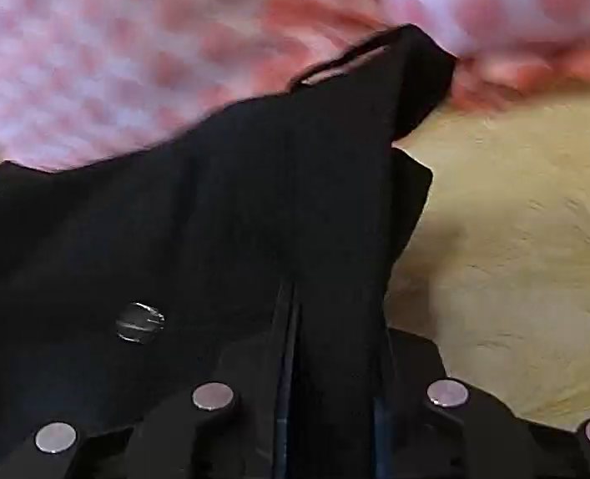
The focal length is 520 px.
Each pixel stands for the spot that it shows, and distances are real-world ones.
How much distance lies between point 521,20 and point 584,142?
69mm

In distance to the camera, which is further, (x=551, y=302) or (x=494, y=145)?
(x=494, y=145)

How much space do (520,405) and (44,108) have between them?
0.421 metres

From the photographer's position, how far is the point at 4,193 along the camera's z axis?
23.4 centimetres

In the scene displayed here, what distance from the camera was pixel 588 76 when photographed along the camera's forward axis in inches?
8.24

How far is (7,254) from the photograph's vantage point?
0.686 feet

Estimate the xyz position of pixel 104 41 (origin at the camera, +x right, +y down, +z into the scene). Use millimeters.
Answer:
(-140, -138, 335)

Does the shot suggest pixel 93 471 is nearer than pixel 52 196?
Yes

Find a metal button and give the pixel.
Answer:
(139, 320)

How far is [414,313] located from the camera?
19.2cm

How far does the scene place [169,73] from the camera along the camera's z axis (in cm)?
33.1

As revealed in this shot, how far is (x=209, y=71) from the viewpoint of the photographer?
1.053 ft

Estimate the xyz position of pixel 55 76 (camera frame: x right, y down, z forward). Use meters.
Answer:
(-0.198, -0.126, 0.374)

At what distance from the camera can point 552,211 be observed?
7.30 inches

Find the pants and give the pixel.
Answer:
(179, 240)

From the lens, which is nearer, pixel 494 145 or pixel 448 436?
pixel 448 436

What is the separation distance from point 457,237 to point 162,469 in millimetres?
163

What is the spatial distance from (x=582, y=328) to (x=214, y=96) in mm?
265

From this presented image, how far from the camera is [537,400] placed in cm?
14.7
